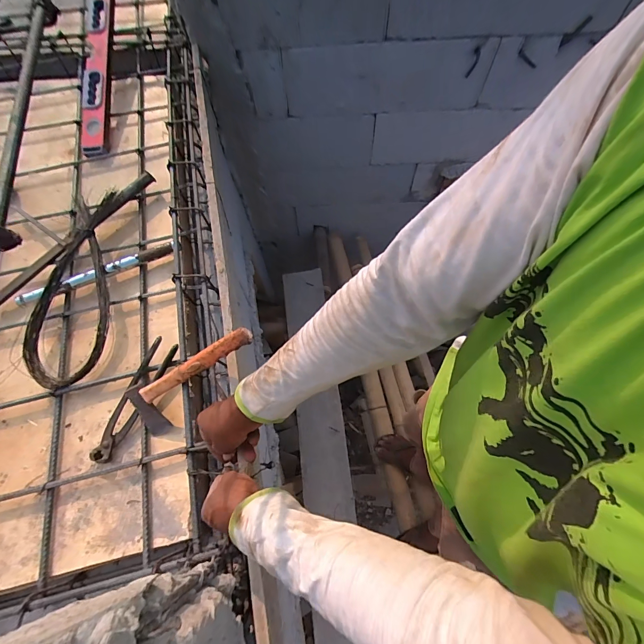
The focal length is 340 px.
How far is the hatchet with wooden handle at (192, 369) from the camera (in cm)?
53.8
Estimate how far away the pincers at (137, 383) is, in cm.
59.3
